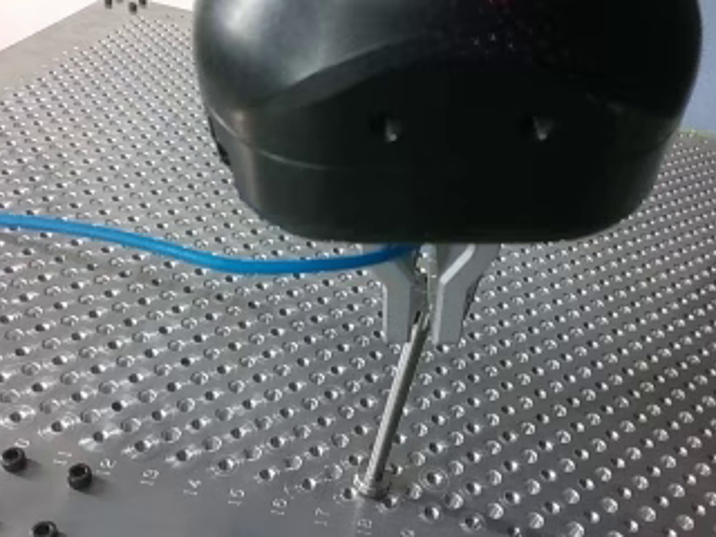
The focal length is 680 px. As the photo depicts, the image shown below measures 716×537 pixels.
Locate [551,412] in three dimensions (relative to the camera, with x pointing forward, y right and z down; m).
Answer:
(0.390, 0.112, 0.084)

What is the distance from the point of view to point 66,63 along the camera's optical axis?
2.170 feet

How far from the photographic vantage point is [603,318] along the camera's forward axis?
1.563 feet

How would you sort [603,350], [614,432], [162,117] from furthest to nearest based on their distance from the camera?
[162,117], [603,350], [614,432]

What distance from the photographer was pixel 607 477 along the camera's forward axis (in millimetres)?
360

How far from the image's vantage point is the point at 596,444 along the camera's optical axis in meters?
0.38

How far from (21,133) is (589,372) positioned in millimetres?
455

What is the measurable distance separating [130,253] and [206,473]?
0.18m

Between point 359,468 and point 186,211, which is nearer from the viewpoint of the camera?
point 359,468

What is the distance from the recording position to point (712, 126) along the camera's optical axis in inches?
33.61

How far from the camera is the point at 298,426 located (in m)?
0.35

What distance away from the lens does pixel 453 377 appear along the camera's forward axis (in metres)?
0.40

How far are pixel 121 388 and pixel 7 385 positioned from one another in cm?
5.3

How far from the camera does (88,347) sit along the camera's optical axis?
367mm

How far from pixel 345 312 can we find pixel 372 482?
13.3cm

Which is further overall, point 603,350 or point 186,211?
point 186,211

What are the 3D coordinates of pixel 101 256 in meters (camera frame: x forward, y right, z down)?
(0.432, -0.161, -0.008)
